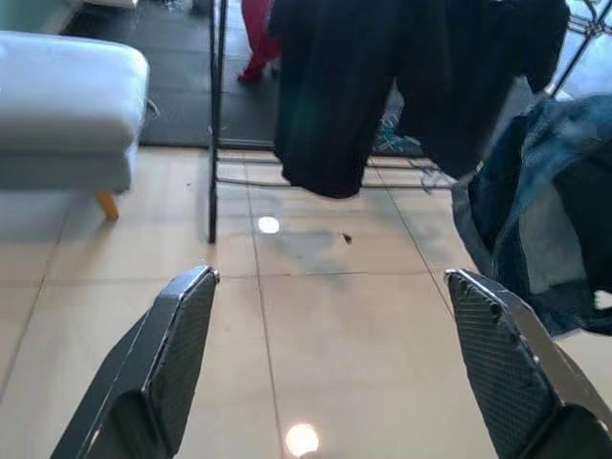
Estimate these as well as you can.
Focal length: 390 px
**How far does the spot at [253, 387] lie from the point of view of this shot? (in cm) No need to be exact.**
approx. 86 centimetres

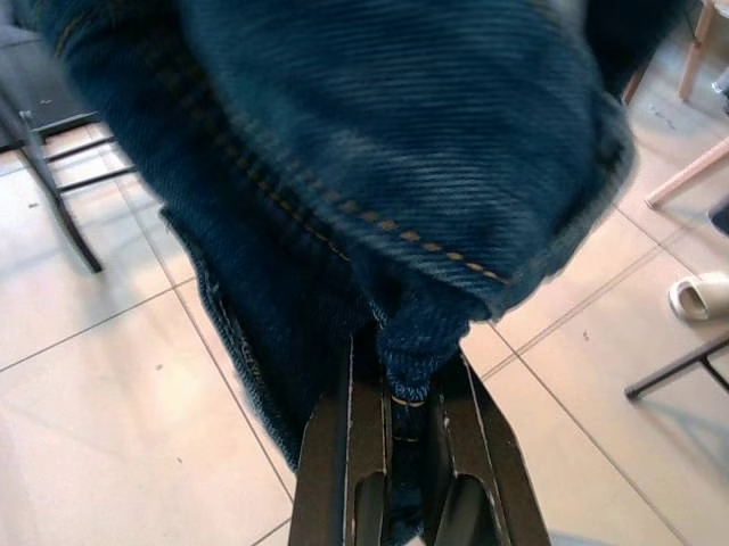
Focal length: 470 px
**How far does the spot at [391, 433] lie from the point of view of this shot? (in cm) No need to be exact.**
approx. 7 centimetres

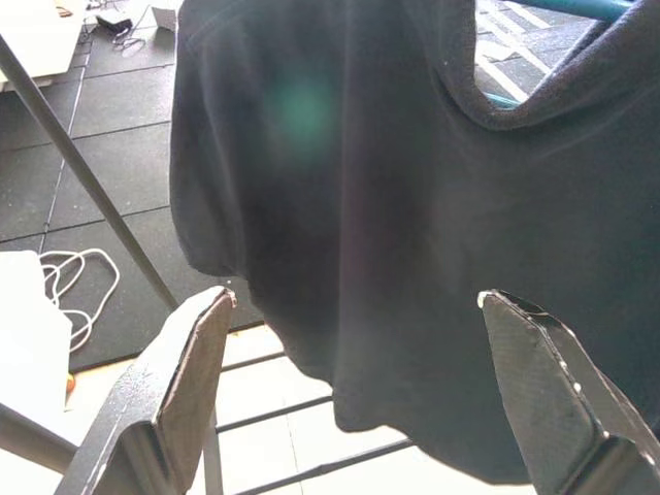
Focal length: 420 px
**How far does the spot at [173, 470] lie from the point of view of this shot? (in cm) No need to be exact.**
approx. 7 centimetres

